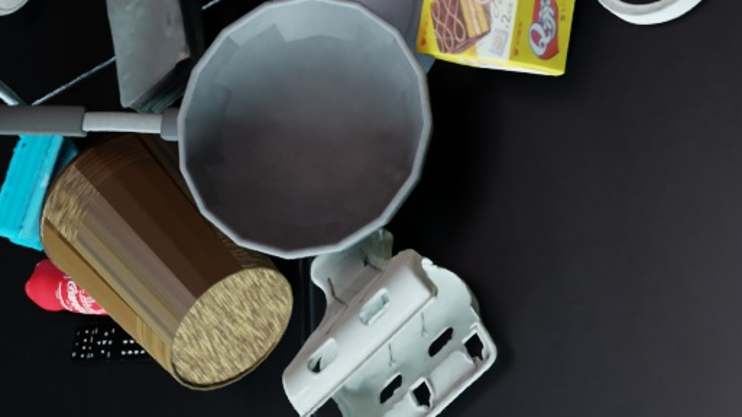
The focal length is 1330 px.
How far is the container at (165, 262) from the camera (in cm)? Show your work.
Opposite edges: (69, 162), (266, 358)
Actual span ~ 20.2 cm
Span in pixels = sqrt((266 - 69)**2 + (358 - 162)**2) = 278 px
Depth = focal length * actual span / span in pixels = 1330 * 20.2 / 278 = 96.6 cm
